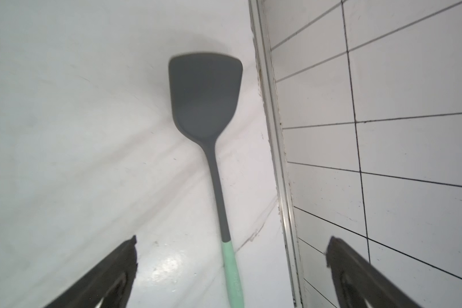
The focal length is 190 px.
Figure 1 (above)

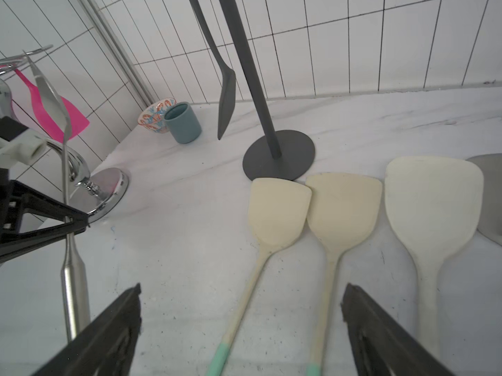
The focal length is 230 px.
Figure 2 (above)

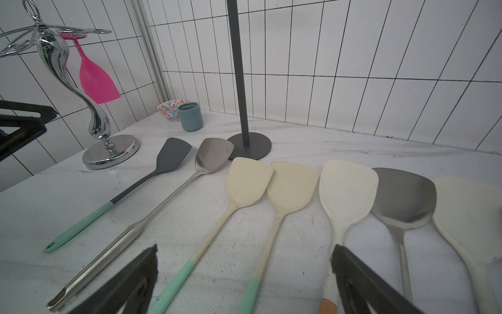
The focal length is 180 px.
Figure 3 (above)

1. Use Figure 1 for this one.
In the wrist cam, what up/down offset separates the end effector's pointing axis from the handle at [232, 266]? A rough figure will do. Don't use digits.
Six inches down.
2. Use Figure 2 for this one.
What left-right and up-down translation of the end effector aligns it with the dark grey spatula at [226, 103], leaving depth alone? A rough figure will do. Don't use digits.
One inch left, zero inches up.
